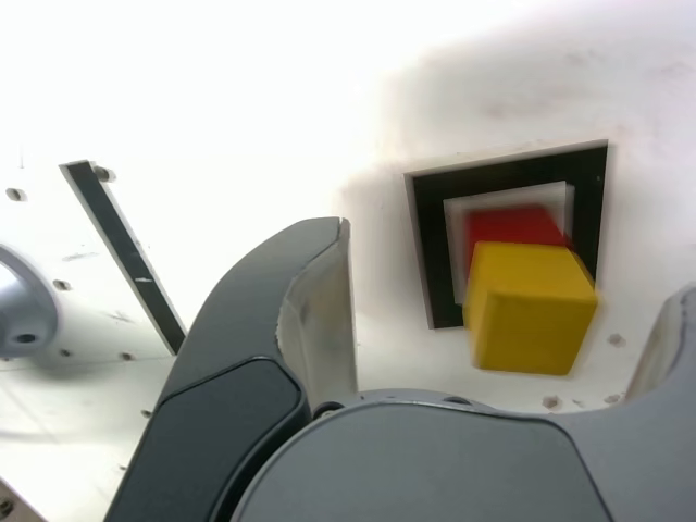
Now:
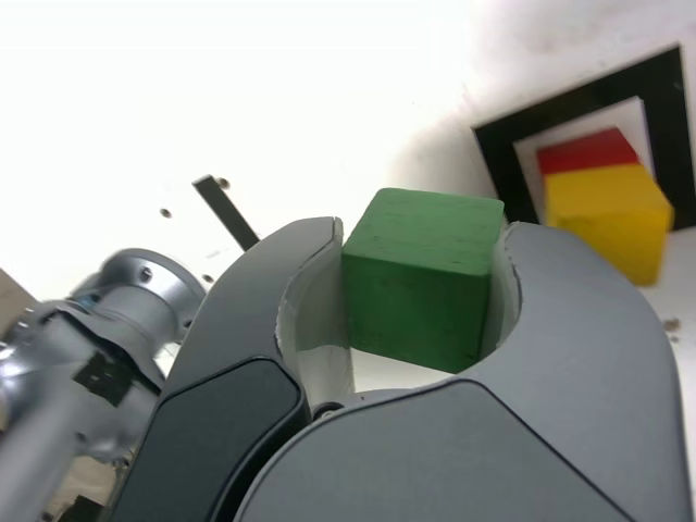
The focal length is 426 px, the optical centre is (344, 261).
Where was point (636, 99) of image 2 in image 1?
[564, 184]
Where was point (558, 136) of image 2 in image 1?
[488, 203]
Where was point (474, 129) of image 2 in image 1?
[411, 177]
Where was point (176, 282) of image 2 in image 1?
[14, 284]
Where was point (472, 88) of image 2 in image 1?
[416, 134]
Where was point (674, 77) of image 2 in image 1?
[600, 172]
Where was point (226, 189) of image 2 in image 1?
[107, 181]
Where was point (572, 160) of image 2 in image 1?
[503, 231]
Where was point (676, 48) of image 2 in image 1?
[605, 146]
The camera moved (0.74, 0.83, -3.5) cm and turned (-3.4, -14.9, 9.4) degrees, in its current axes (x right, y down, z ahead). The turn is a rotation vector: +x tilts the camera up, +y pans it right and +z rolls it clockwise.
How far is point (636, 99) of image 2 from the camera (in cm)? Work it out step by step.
Match in image 1: (564, 184)
Lens distortion: small
Corrected for the turn = (564, 184) rotated by (3.4, 14.9, -9.4) degrees = (713, 87)
Disparity in x = 713 - 636 = 77 px
Pixels from centre = 713 - 344 = 369 px
Depth = (focal length * move right - pixels from centre * move ahead) / disparity = (426 * 0.74 - 369 * (-3.5)) / 77 = (315.24 - (-1291.5)) / 77 = 1606.74 / 77 = 20.9 cm
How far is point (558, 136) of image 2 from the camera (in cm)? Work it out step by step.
Match in image 1: (488, 203)
Lens distortion: small
Corrected for the turn = (488, 203) rotated by (3.4, 14.9, -9.4) degrees = (613, 131)
Disparity in x = 613 - 558 = 55 px
Pixels from centre = 613 - 344 = 269 px
Depth = (focal length * move right - pixels from centre * move ahead) / disparity = (426 * 0.74 - 269 * (-3.5)) / 55 = (315.24 - (-941.5)) / 55 = 1256.74 / 55 = 22.8 cm
